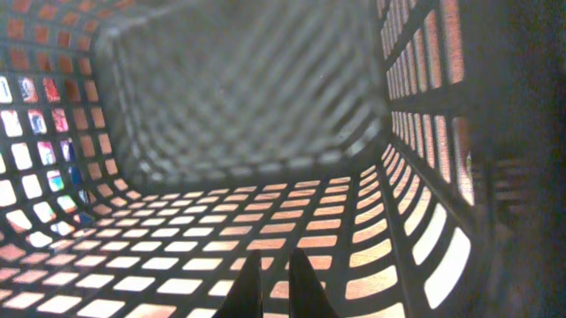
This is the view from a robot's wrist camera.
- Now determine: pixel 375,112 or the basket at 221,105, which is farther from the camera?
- the basket at 221,105
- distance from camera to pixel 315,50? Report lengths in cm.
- 29.6 cm
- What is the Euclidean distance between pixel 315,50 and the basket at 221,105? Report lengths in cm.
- 12.6 cm
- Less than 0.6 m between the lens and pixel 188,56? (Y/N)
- Y
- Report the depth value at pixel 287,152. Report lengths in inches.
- 12.8 in
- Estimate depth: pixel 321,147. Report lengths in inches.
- 12.3 in
